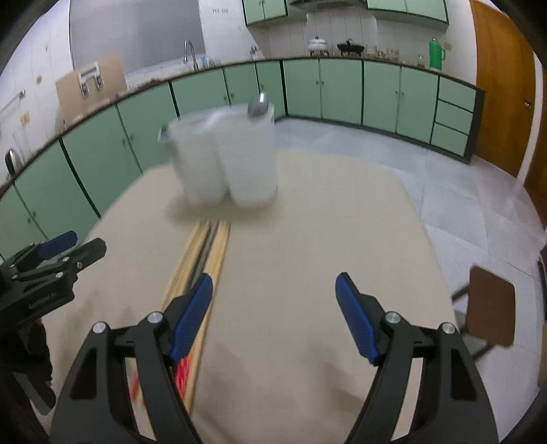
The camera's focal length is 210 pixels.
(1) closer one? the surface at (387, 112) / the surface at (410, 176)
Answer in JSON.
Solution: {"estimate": "surface at (410, 176)"}
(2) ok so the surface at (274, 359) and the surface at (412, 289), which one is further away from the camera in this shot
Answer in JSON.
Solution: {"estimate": "surface at (412, 289)"}
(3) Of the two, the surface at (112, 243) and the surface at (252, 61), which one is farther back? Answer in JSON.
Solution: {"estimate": "surface at (252, 61)"}
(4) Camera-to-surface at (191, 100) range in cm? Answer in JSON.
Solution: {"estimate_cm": 130.9}
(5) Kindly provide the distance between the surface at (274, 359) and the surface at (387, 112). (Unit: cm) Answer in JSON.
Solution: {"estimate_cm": 211.5}
